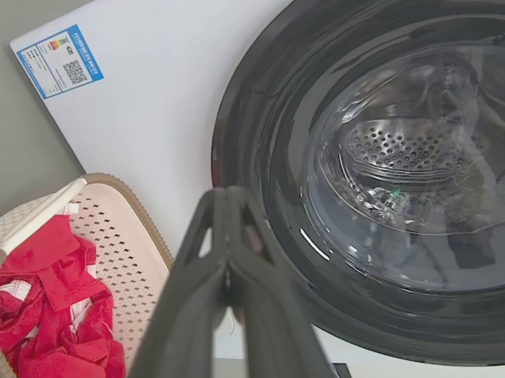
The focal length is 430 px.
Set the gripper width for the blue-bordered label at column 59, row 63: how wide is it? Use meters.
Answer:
0.063 meters
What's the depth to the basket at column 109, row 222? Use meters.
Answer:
0.520 meters
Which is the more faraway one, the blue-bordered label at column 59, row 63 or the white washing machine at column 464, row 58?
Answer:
the blue-bordered label
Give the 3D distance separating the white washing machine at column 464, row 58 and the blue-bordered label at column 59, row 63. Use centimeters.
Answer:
43.7 centimeters
